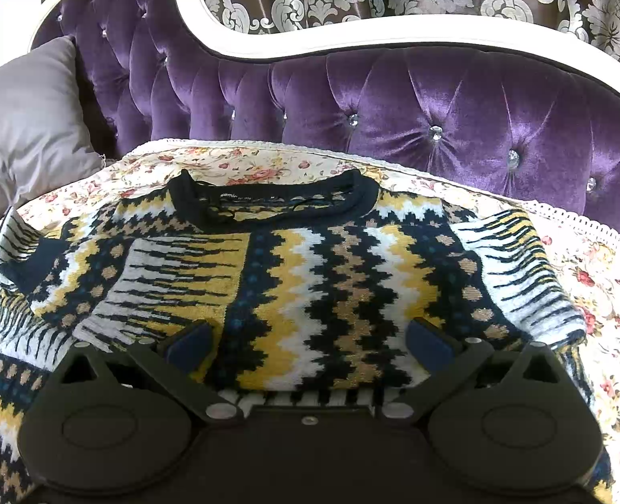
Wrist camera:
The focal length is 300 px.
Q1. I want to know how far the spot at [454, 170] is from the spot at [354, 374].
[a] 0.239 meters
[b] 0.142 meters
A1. [a] 0.239 meters

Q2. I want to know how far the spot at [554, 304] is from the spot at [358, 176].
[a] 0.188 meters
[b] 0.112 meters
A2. [a] 0.188 meters

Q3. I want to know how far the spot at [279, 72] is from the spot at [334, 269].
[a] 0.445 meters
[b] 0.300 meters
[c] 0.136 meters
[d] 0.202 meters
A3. [b] 0.300 meters

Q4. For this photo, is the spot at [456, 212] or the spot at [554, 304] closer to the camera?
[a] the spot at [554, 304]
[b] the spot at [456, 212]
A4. [a] the spot at [554, 304]

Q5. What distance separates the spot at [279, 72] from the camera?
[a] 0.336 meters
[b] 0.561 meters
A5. [a] 0.336 meters

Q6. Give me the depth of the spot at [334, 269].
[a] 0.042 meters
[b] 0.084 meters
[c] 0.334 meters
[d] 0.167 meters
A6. [d] 0.167 meters

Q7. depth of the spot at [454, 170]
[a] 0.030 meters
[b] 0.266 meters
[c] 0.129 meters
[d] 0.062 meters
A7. [b] 0.266 meters

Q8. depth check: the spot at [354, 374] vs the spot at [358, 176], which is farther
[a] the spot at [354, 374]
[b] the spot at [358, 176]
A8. [b] the spot at [358, 176]

